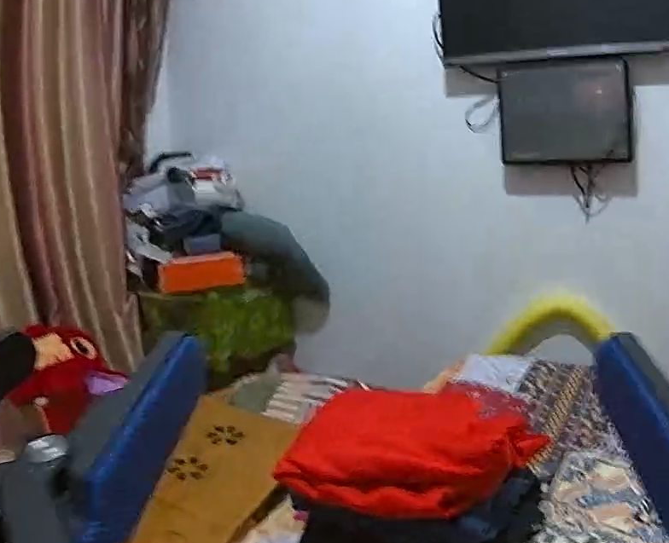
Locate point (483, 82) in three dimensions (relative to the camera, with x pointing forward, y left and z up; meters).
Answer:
(1.503, -0.454, 0.579)

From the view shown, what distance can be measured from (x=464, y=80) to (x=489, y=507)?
4.461 ft

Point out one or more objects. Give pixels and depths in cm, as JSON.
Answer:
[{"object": "tan wooden board", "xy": [205, 476], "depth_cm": 88.4}]

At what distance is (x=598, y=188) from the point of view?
1.390 metres

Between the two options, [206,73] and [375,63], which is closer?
[375,63]

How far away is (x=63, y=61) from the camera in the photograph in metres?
1.638

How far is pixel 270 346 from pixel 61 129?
1095mm

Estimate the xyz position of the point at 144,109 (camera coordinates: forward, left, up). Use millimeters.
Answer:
(2081, 825, 664)

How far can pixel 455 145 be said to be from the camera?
1601 millimetres

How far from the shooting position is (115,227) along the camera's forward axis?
182.1 centimetres

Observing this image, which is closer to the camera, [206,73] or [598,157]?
[598,157]

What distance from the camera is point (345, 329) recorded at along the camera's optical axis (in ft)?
6.463

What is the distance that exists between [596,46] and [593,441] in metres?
1.089

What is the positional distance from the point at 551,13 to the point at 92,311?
178.4 cm

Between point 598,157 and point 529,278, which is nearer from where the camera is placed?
point 598,157

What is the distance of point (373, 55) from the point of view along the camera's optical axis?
1.681 m

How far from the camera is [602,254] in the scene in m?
1.426

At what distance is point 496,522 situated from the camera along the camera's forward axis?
1.646 ft
